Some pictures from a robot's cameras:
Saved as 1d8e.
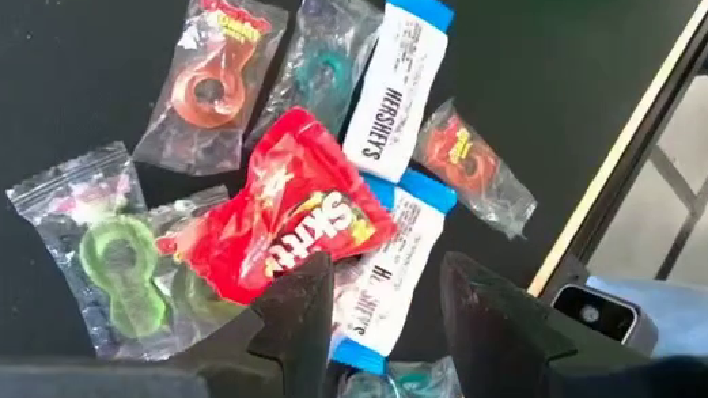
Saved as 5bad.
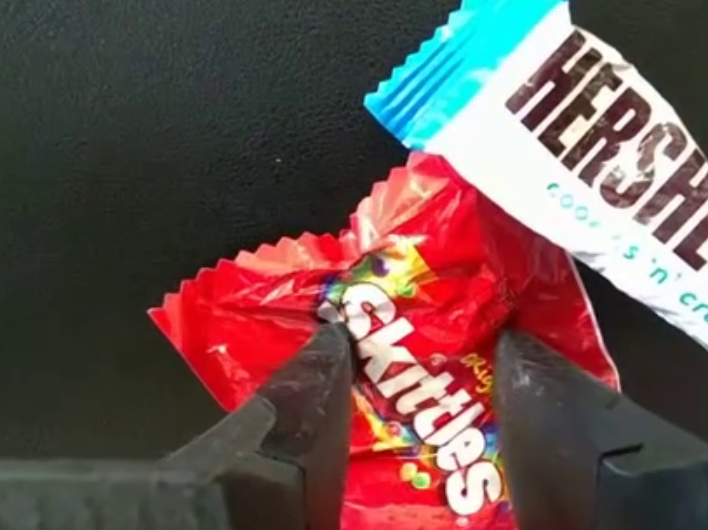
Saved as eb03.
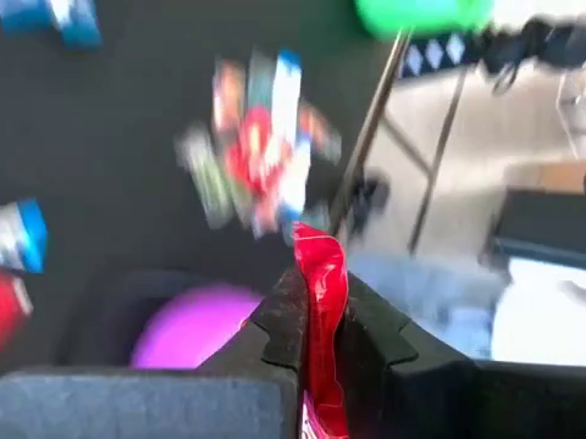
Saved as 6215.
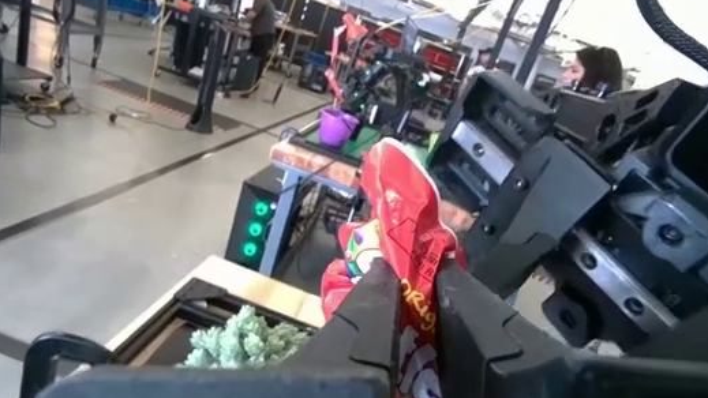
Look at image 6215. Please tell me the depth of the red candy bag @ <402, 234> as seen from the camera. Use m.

0.105

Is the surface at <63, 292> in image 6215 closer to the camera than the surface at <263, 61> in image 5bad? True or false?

false

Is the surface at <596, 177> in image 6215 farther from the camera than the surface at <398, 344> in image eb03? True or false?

true

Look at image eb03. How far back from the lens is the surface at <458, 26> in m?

0.469

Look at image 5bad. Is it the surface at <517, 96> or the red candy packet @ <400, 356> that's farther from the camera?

red candy packet @ <400, 356>

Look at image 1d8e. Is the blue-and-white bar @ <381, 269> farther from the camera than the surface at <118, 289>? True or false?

true

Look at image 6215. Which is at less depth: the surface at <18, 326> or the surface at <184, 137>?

surface at <18, 326>

